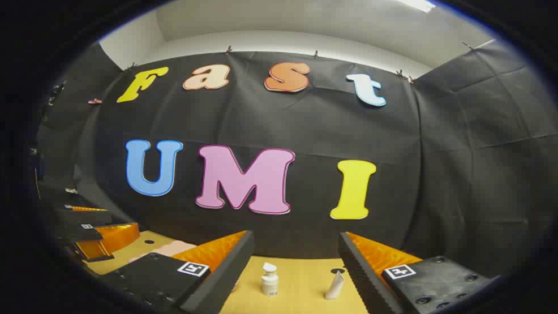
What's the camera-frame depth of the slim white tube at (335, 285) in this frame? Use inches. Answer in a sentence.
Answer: The distance from the camera to the slim white tube at (335, 285) is 15.4 inches.
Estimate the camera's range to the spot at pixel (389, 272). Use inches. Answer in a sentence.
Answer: Along the camera's viewing axis, the spot at pixel (389, 272) is 2.2 inches out.
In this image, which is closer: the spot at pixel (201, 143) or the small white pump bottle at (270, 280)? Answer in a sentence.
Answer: Comparing the spot at pixel (201, 143) and the small white pump bottle at (270, 280), the smaller distance from the camera belongs to the small white pump bottle at (270, 280).
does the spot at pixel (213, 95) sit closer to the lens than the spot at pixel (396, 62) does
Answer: yes
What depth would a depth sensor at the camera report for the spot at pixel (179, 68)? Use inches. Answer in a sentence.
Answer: The spot at pixel (179, 68) is at a depth of 28.2 inches.
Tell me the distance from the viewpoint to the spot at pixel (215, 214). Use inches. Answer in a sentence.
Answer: The depth of the spot at pixel (215, 214) is 25.7 inches.
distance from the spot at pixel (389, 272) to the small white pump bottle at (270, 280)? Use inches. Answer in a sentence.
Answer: The straight-line distance between the spot at pixel (389, 272) and the small white pump bottle at (270, 280) is 18.0 inches.
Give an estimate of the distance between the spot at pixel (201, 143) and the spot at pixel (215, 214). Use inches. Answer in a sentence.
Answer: The spot at pixel (201, 143) and the spot at pixel (215, 214) sit about 12.8 inches from each other.
